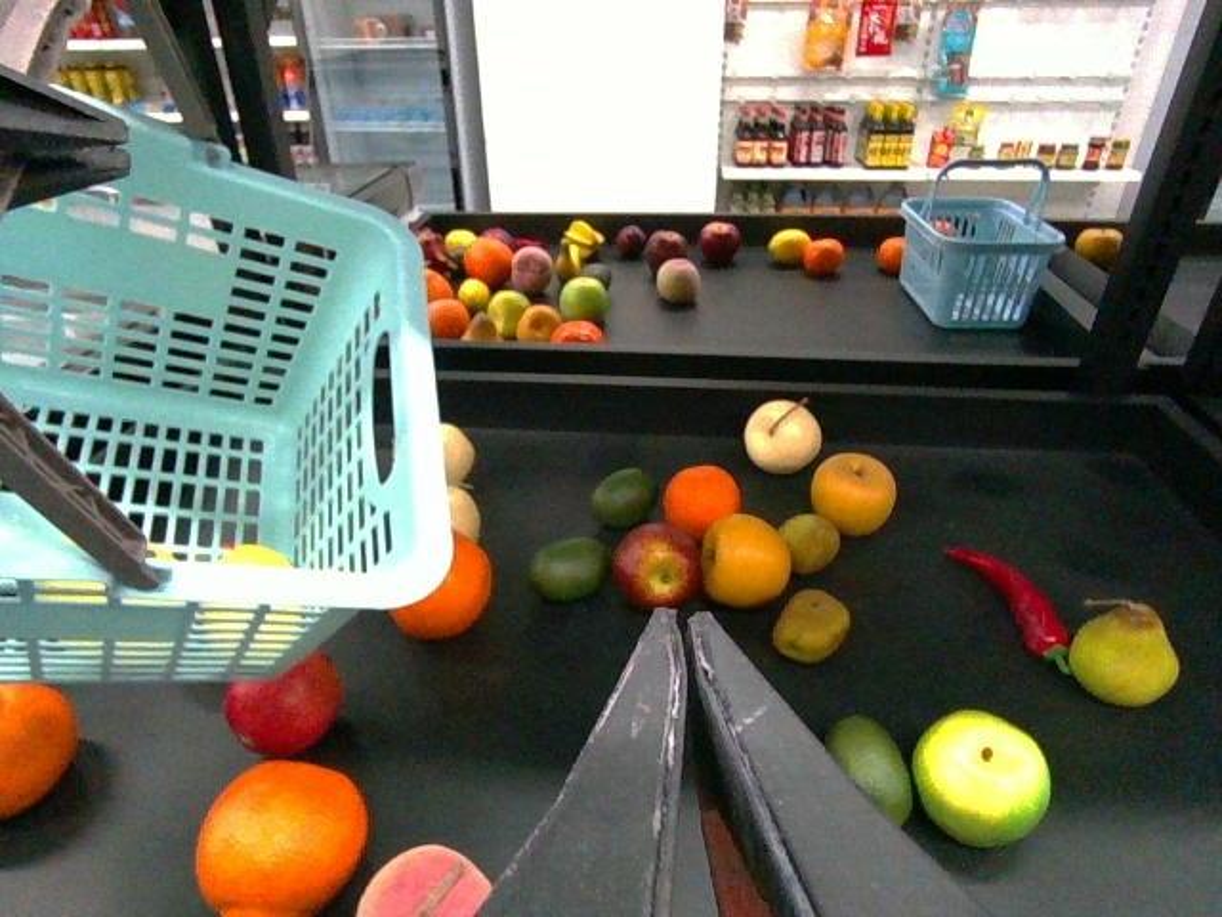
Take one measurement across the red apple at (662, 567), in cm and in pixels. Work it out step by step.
Real span ≈ 8.1 cm
Opposite edges: (611, 567), (699, 567)
Span in the image = 699 − 611 = 88 px
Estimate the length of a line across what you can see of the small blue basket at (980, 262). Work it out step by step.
Real span ≈ 26.4 cm
Opposite edges: (904, 244), (1066, 244)
Span in the image = 1066 − 904 = 162 px
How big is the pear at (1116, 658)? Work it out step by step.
Real span ≈ 8.2 cm
Opposite edges: (1089, 694), (1154, 611)
Span in the image = √((1154 − 1089)² + (694 − 611)²) = 105 px
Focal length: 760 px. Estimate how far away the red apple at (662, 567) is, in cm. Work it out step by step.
Depth = focal length × real span ÷ span in the image = 760 × 8.1 ÷ 88 = 70.0 cm
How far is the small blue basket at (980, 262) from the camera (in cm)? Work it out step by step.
Depth = focal length × real span ÷ span in the image = 760 × 26.4 ÷ 162 = 123.9 cm
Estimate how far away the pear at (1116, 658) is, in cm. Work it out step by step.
Depth = focal length × real span ÷ span in the image = 760 × 8.2 ÷ 105 = 59.4 cm
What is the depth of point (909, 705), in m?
0.611
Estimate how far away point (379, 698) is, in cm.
62.7
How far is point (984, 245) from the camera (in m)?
1.187
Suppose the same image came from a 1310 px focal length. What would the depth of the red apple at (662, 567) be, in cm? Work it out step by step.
Depth = focal length × real span ÷ span in the image = 1310 × 8.1 ÷ 88 = 120.6 cm
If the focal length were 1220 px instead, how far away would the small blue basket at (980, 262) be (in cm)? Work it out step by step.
Depth = focal length × real span ÷ span in the image = 1220 × 26.4 ÷ 162 = 198.8 cm
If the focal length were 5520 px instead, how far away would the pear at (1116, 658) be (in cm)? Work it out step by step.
Depth = focal length × real span ÷ span in the image = 5520 × 8.2 ÷ 105 = 431.1 cm
